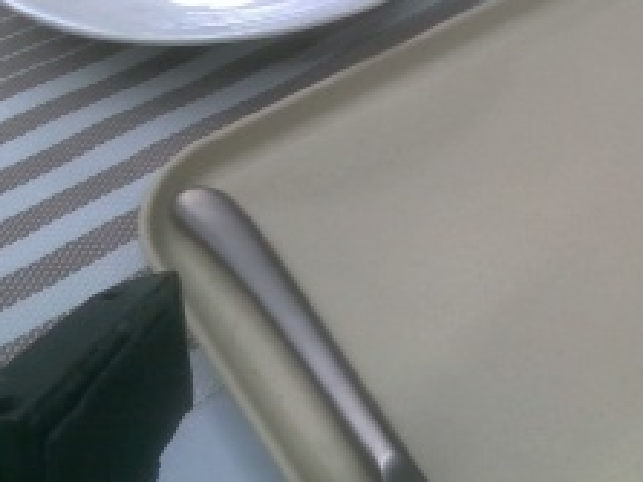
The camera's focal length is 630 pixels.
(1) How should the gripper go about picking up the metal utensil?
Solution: Close the jaws across the narrow width of its handle, taking care not to catch the tray's raised rim beside it, then lift straight up.
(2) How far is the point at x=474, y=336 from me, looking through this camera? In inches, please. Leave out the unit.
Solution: 6.7
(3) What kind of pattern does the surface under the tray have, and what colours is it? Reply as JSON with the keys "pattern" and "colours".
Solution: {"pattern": "stripes", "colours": ["grey-brown", "pale blue-white"]}
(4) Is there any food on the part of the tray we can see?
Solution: No, there's no food on the visible part of the tray.
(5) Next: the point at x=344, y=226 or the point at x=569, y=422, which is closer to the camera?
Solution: point at x=569, y=422
